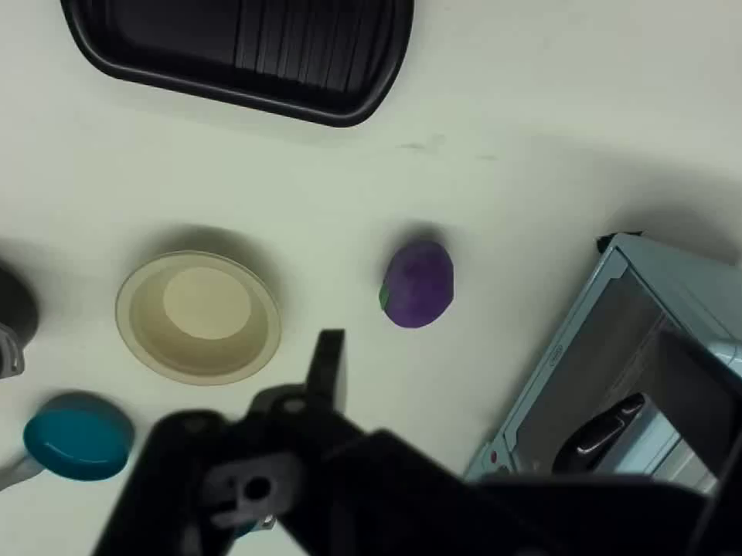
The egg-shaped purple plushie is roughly 65 millimetres across.
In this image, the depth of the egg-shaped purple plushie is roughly 513 millimetres.
